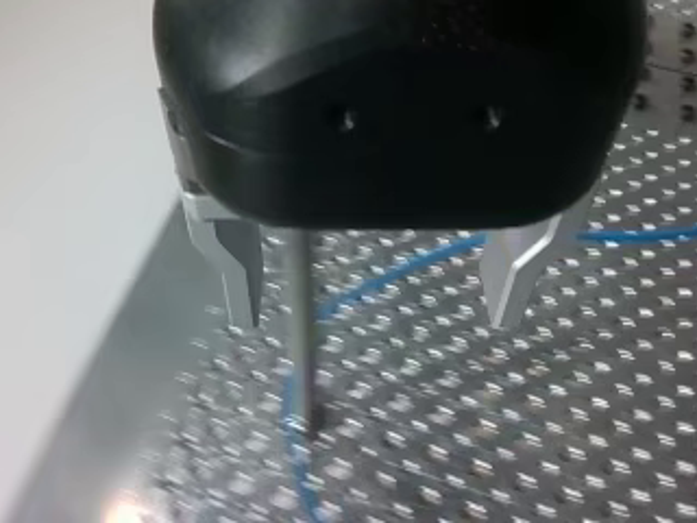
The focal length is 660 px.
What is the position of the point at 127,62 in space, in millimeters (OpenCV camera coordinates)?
(-150, -135, 450)

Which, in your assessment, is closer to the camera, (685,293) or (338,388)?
(338,388)

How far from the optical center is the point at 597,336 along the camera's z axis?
13.65 inches

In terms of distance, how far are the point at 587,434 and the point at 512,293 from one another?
0.19 meters

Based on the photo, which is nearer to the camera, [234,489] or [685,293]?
[234,489]

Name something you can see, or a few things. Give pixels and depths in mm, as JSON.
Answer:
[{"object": "upright post", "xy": [297, 327], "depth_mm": 236}]

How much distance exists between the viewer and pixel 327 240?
0.37 m

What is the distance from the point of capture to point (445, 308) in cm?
35.0

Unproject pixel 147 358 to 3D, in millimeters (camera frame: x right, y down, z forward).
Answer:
(-100, 48, 325)

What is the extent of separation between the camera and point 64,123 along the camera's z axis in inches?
16.32

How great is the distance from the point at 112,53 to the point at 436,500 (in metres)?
0.36

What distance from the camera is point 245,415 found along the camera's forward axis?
1.021 ft

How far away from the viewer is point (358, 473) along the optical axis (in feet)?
0.98

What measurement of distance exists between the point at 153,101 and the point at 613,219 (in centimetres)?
29.3

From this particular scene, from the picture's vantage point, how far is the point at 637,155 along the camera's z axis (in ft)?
1.38

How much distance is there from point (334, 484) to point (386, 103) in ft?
0.82

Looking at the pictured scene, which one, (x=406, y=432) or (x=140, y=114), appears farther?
(x=140, y=114)

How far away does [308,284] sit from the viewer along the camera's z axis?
0.21 metres
